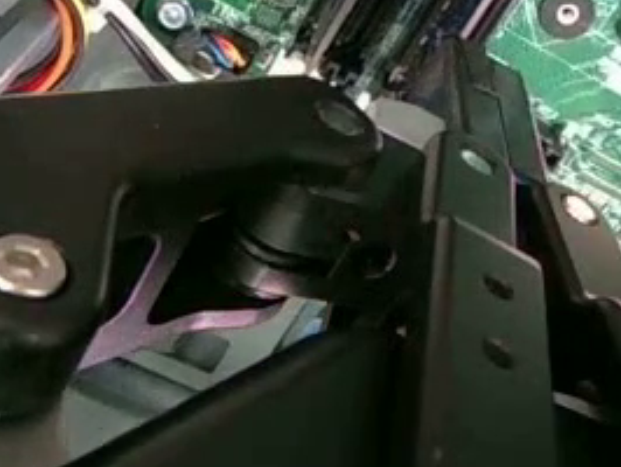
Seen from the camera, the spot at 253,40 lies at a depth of 20.7 cm.
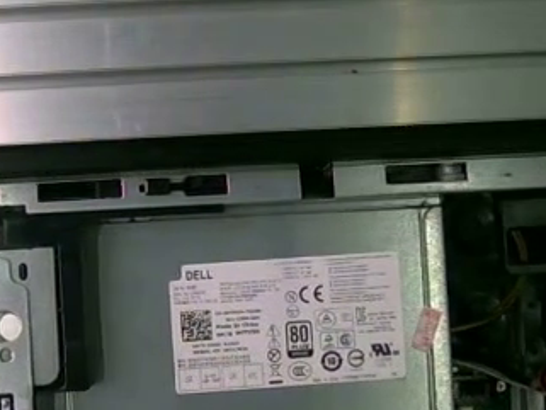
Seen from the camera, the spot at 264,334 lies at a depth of 22.3 cm.
